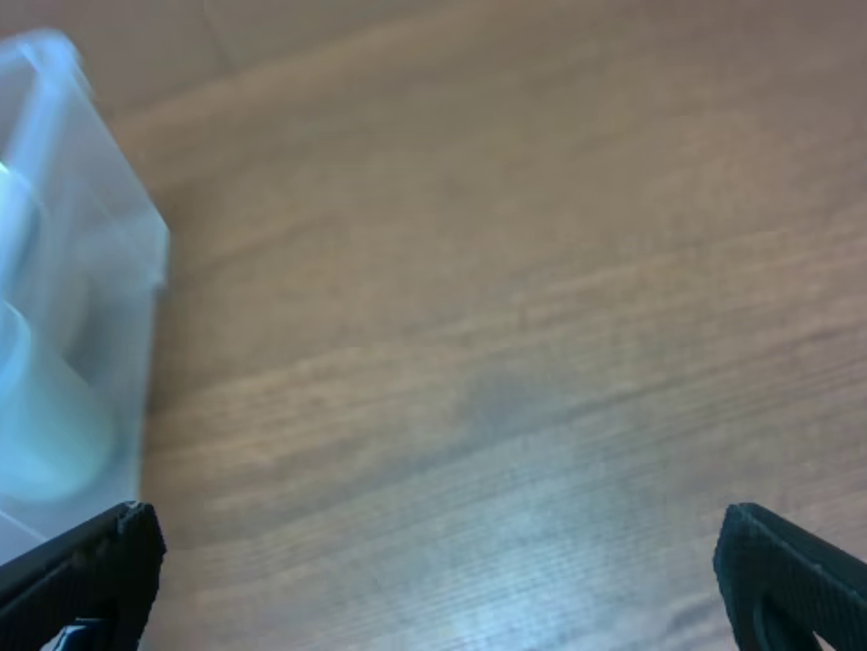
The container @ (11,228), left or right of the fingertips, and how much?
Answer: 0.175 meters to the left
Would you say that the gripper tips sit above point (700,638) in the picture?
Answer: Yes
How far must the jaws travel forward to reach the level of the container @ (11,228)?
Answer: Around 0.162 meters
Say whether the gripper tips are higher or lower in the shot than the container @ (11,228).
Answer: Lower
